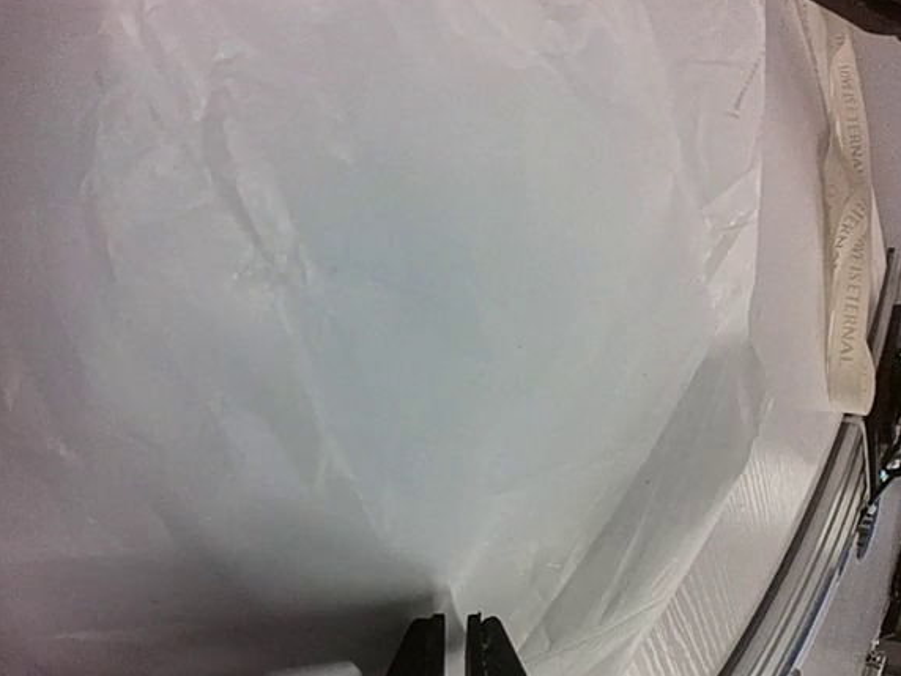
<question>To slide the aluminium rail at pixel [805, 547] away from the centre of the photo, which side of it should I push, left or right?</question>
<answer>left</answer>
<question>Does moving the aluminium rail at pixel [805, 547] to the image centre require increasing its x-coordinate?</question>
<answer>no</answer>
